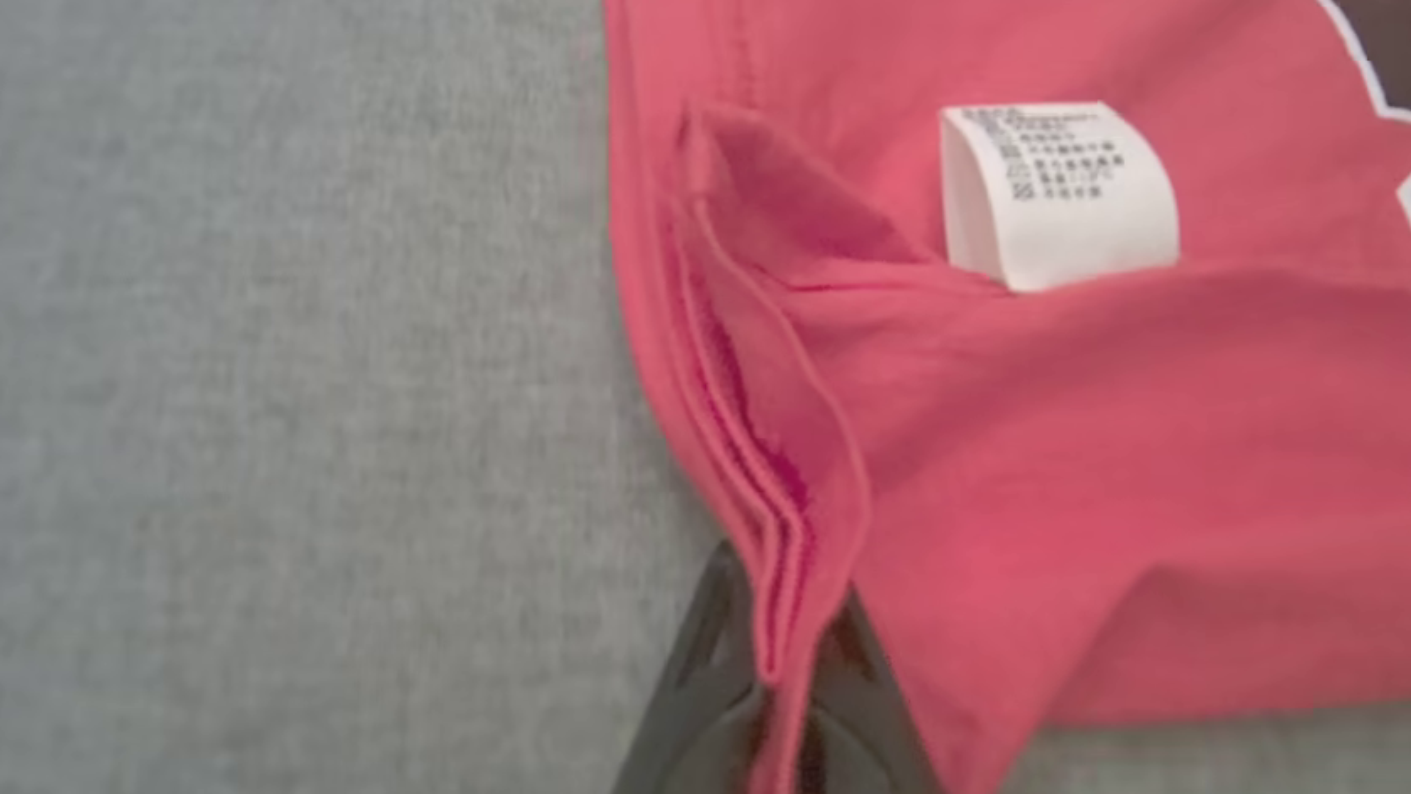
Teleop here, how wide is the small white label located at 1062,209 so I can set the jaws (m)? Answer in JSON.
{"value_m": 0.032}
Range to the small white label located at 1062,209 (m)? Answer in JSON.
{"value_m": 0.111}
